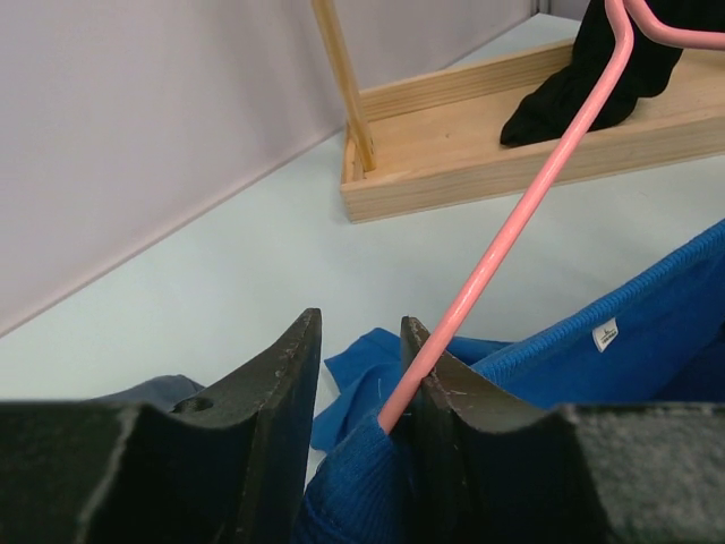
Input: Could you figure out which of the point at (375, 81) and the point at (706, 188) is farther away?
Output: The point at (375, 81)
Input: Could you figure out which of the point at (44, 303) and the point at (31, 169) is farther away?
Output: The point at (44, 303)
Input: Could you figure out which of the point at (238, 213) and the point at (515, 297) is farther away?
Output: The point at (238, 213)
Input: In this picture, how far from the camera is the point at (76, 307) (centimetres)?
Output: Around 59.1 cm
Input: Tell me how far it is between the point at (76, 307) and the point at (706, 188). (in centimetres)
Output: Around 76.6 cm
